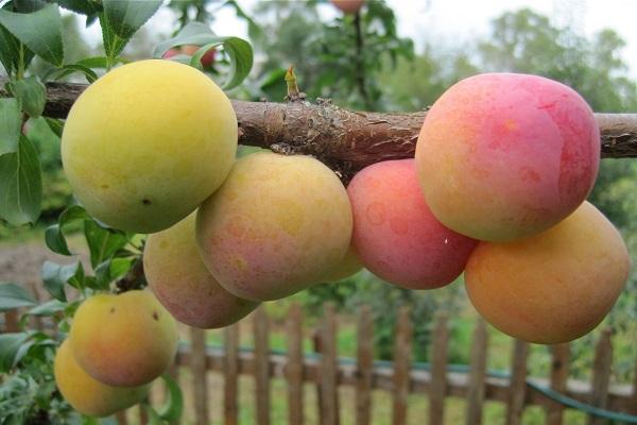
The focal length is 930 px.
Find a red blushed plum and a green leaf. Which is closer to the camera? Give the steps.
Red blushed plum: pixel (508, 156), depth ≈ 22.1 cm
Green leaf: pixel (208, 44), depth ≈ 29.7 cm
Depths: 22.1 < 29.7
Closer to the camera: red blushed plum
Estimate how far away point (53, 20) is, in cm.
25.1
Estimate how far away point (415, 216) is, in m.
0.248
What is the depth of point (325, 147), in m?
0.258
